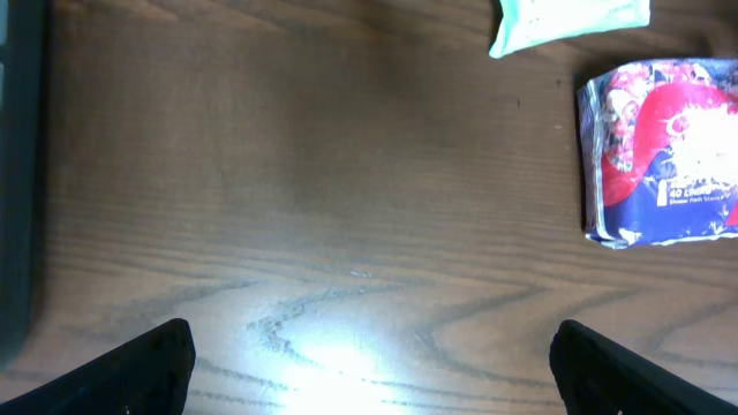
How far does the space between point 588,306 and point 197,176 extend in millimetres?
317

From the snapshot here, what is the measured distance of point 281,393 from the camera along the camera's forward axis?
270 mm

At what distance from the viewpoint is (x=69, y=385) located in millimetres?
62

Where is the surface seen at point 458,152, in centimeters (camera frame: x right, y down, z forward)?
(6.6, -4.3, 28.7)

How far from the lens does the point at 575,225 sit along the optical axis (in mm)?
299

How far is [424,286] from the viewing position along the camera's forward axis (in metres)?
0.284

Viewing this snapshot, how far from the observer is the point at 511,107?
293 mm

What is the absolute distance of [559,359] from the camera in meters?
0.091

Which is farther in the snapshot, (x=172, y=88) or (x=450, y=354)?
(x=450, y=354)

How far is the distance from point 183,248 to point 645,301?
36.4 cm

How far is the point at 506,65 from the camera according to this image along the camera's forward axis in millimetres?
292

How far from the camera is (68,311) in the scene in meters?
0.252

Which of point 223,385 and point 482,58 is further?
point 482,58

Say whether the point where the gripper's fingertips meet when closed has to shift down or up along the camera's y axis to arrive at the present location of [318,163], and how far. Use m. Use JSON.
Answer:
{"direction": "up", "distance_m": 0.067}

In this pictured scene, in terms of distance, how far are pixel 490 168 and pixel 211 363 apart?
251 millimetres

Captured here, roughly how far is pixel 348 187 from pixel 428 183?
0.198 feet

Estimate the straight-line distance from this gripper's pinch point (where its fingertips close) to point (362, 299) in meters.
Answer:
0.186

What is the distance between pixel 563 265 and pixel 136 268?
0.319 metres

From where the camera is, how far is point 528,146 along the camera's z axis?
0.294m

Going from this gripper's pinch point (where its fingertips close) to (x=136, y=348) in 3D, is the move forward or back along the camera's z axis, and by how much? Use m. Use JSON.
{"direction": "back", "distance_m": 0.020}

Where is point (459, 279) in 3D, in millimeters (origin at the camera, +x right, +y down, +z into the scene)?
(67, 54, 287)

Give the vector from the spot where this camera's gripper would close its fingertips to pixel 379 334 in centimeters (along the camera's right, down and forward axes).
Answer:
(0.7, 6.1, 18.4)

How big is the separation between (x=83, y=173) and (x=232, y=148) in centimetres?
10.1

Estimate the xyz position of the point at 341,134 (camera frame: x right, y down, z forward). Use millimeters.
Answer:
(-22, -55, 276)

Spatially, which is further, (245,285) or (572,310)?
(572,310)
